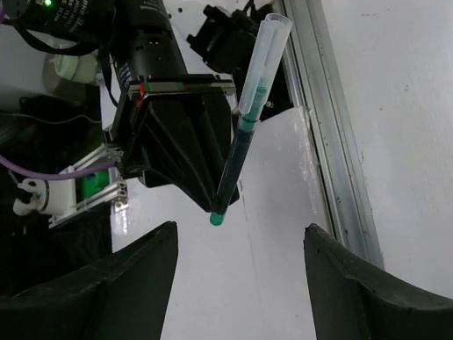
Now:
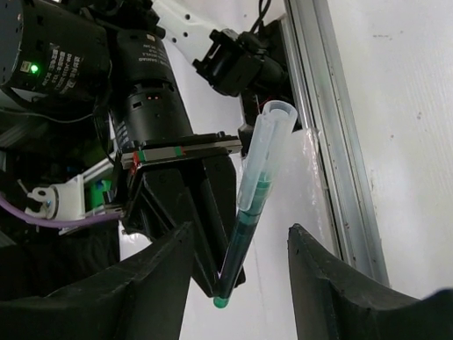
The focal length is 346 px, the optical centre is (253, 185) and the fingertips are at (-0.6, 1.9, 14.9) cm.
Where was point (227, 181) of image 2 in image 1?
[223, 115]
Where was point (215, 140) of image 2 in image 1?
[212, 81]
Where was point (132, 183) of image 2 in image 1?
[136, 116]
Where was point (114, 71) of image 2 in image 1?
[117, 17]
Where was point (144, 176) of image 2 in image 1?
[150, 104]
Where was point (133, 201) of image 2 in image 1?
[136, 135]
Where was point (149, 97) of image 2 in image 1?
[150, 42]
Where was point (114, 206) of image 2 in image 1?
[114, 145]
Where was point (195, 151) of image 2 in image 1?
[194, 88]
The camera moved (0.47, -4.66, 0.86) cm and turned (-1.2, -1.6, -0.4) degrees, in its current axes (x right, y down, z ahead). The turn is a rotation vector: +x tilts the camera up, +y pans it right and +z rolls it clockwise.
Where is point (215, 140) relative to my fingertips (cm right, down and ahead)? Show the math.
Match in image 1: (212, 81)
Lens distortion: small
With the camera's turn undone = (212, 81) rotated by (1.2, 1.6, 0.4) degrees = (222, 73)
Disparity in y = 73 - 140 = -67 px
Pixels from centre = 73 - 185 = -112 px
Depth = (focal length * move down - pixels from centre * move ahead) / disparity = (346 * (-4.66) - (-112) * 0.86) / (-67) = (-1612.36 - (-96.32)) / (-67) = -1516.04 / (-67) = 22.6 cm
Right of the camera = (x - centre x) * depth / focal length = (215 - 253) * 22.6 / 346 = -2.5 cm
Down from the camera = (y - centre y) * depth / focal length = (140 - 185) * 22.6 / 346 = -2.9 cm
Offset = (right, down, depth) - fingertips = (-2.5, -2.9, 22.6) - (-0.6, 1.9, 14.9) = (-1.9, -4.8, 7.7) cm
Would closing now pinch that exact spot? no
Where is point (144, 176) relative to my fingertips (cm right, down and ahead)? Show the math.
Match in image 1: (150, 104)
Lens distortion: small
With the camera's turn undone = (150, 104) rotated by (1.2, 1.6, 0.4) degrees = (161, 96)
Disparity in y = 96 - 176 = -80 px
Pixels from centre = 96 - 185 = -89 px
Depth = (focal length * move down - pixels from centre * move ahead) / disparity = (346 * (-4.66) - (-89) * 0.86) / (-80) = (-1612.36 - (-76.54)) / (-80) = -1535.82 / (-80) = 19.2 cm
Right of the camera = (x - centre x) * depth / focal length = (144 - 253) * 19.2 / 346 = -6.0 cm
Down from the camera = (y - centre y) * depth / focal length = (176 - 185) * 19.2 / 346 = -0.5 cm
Offset = (right, down, depth) - fingertips = (-6.0, -0.5, 19.2) - (-0.6, 1.9, 14.9) = (-5.4, -2.4, 4.3) cm
Would closing now pinch that exact spot? no
